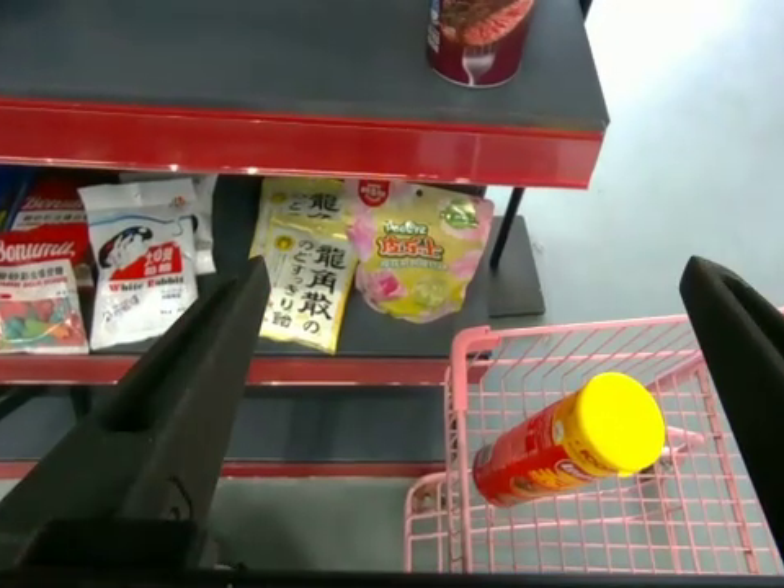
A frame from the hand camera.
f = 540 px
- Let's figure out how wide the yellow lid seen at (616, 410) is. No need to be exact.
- 7 centimeters.
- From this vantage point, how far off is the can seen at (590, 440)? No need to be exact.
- 36 centimeters.
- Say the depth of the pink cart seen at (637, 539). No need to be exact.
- 112 centimeters.
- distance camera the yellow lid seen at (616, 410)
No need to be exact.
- 37 centimeters.
